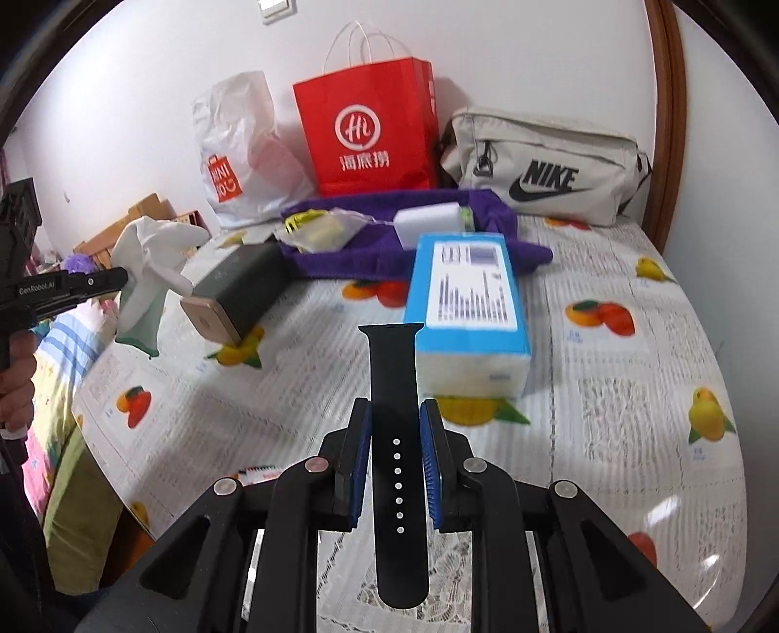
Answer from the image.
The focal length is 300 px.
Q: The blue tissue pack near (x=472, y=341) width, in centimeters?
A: 8.6
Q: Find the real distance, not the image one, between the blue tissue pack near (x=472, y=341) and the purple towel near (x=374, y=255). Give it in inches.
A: 7.1
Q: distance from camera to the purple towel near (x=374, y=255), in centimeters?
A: 32.7
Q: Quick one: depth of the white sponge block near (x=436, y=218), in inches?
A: 12.8
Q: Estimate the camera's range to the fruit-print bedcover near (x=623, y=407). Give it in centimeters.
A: 18.6
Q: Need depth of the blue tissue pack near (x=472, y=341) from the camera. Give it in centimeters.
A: 18.9
